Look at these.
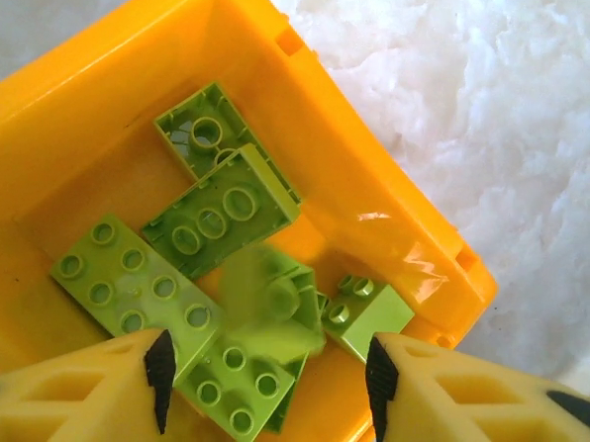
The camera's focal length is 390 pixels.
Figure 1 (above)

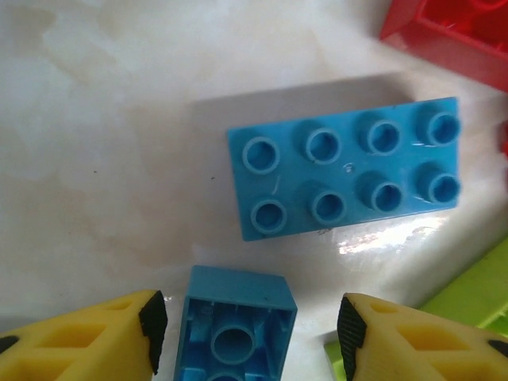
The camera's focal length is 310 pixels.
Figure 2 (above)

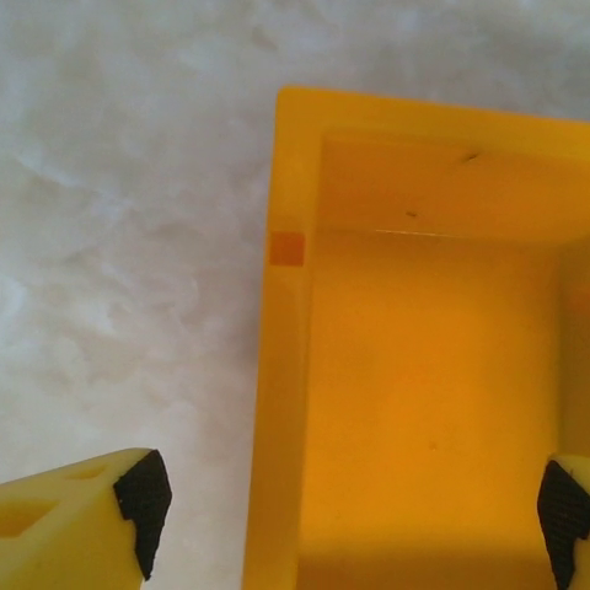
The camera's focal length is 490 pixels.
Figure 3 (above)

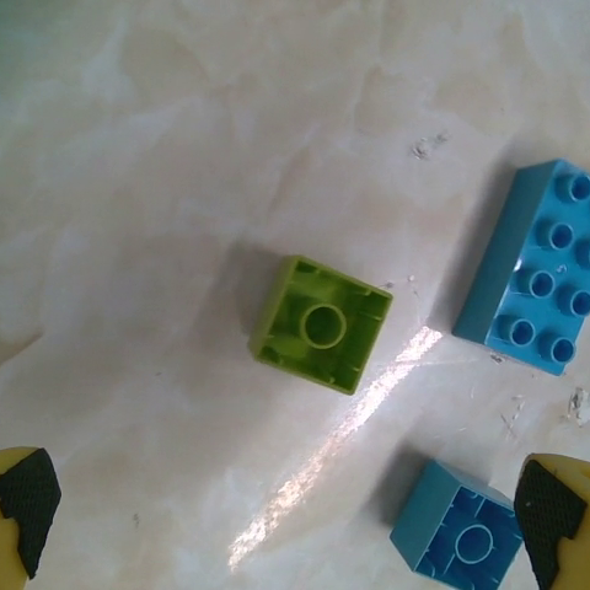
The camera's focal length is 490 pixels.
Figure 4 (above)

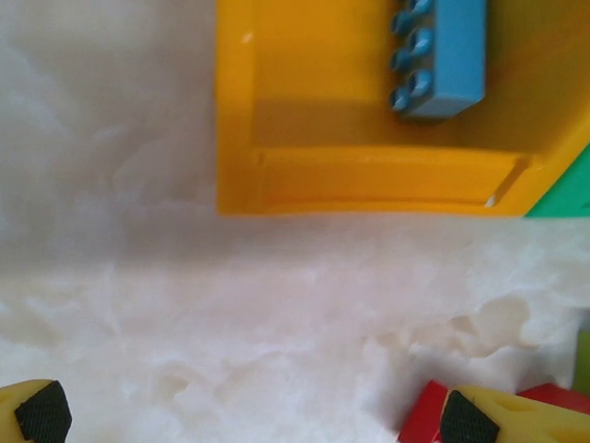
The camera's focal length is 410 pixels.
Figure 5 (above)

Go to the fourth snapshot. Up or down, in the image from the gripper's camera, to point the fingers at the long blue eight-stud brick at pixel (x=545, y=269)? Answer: Up.
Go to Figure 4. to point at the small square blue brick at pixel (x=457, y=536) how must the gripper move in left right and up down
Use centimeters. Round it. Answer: 5 centimetres to the right, 6 centimetres down.
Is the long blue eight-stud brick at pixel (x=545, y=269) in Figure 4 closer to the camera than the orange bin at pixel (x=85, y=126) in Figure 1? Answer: No.
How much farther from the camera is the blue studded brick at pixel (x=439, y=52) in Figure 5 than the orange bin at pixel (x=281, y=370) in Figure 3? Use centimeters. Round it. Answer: 5 centimetres.
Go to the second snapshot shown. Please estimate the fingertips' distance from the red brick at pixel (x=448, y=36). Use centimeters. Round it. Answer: 9 centimetres.
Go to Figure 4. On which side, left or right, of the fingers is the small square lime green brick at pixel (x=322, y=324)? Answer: Right.
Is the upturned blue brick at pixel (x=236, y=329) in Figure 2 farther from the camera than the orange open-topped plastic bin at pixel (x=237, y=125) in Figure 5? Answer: No.
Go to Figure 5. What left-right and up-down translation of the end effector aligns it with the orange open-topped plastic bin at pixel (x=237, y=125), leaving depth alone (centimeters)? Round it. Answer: 0 centimetres to the left, 5 centimetres up.
